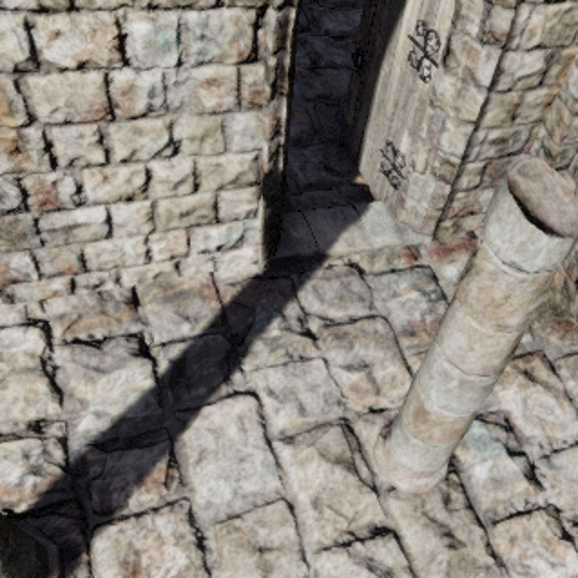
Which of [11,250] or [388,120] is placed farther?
[388,120]

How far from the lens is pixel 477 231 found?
7.45 meters

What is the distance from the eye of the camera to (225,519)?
5064 mm

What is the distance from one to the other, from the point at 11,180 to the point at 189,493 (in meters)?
2.98

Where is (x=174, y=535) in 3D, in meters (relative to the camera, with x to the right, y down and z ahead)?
(-0.97, 2.12, 4.98)

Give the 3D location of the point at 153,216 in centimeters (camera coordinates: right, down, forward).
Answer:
(-123, -64, 616)

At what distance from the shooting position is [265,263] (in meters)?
6.95

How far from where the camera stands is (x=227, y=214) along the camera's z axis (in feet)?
20.9

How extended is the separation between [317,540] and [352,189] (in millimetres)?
4618

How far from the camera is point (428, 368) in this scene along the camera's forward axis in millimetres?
4034

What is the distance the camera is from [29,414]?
5.74 meters

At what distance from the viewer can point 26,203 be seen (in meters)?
5.74

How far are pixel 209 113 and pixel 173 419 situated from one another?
9.01ft

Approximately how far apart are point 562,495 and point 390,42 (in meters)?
5.08

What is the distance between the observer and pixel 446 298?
267 inches

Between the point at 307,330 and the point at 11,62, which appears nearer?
the point at 11,62

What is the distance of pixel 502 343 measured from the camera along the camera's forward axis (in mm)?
3433

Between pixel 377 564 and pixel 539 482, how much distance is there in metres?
1.89

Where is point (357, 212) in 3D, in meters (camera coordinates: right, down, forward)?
(0.91, -0.92, 7.50)

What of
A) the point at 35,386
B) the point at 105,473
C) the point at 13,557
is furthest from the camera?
the point at 35,386

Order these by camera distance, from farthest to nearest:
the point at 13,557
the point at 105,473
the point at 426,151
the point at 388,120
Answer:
the point at 388,120 → the point at 426,151 → the point at 105,473 → the point at 13,557

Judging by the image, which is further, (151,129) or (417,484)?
(151,129)

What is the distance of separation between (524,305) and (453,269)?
3.99 m
